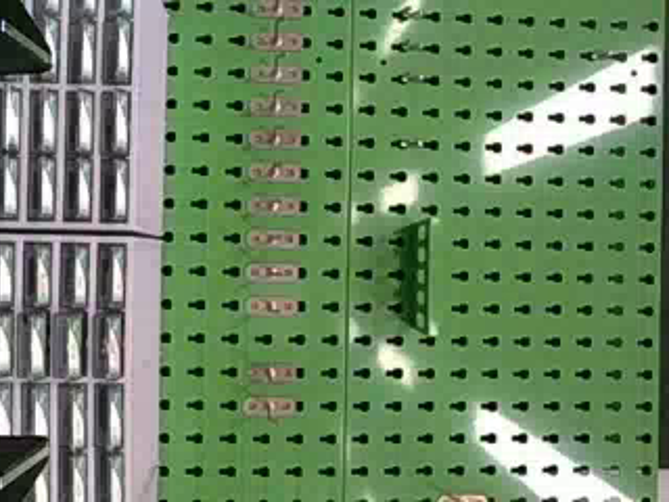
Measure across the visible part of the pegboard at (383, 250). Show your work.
True size ≈ 75.9 cm
Opposite edges: (166, 250), (659, 250)
Apparent size = 659 - 166 = 493 px
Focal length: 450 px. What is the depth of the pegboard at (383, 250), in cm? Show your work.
Distance from the camera = focal length × true size / apparent size = 450 × 75.9 / 493 = 69.3 cm
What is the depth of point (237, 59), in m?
0.674
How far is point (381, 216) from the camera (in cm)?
68.0
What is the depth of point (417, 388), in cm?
67.9
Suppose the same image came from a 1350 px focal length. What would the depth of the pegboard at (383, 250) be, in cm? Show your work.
Distance from the camera = focal length × true size / apparent size = 1350 × 75.9 / 493 = 207.8 cm
